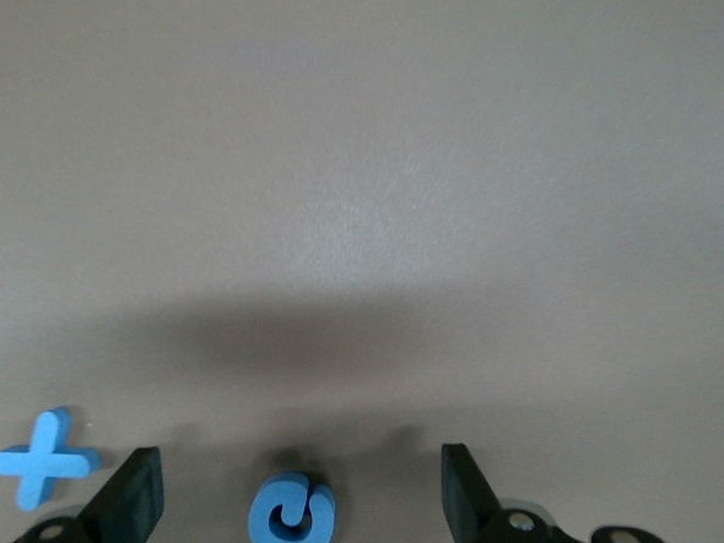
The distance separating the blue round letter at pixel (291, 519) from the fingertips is 0.023 m.
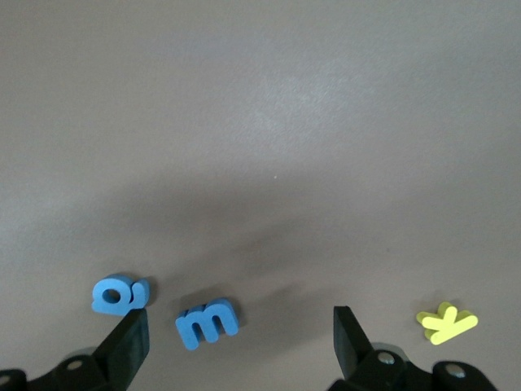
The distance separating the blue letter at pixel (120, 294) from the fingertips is 0.089 m.
